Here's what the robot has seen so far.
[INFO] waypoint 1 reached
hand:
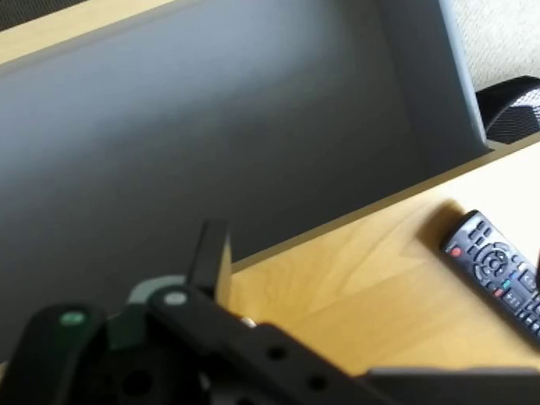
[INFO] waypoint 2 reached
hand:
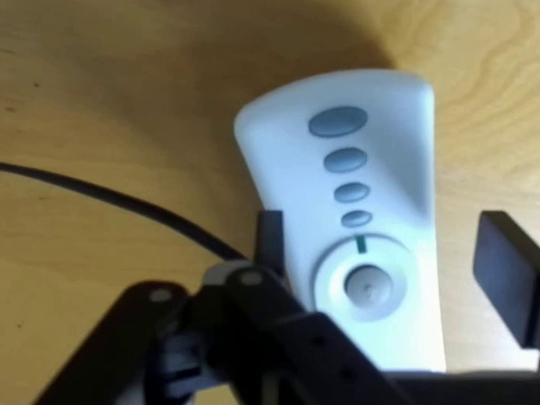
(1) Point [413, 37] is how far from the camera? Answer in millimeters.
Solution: 191 mm
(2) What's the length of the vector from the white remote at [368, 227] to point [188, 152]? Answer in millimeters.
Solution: 69 mm
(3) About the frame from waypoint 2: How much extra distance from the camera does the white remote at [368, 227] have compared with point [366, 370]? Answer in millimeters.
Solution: 84 mm
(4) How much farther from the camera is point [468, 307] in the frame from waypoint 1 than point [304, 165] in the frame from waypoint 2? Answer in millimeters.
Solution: 390 mm
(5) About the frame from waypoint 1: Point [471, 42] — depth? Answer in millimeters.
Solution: 1314 mm
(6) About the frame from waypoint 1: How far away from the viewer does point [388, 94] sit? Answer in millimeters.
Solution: 743 mm
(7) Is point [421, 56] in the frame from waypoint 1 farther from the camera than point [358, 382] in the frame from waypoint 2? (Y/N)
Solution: Y
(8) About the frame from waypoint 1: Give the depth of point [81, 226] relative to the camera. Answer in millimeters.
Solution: 705 mm
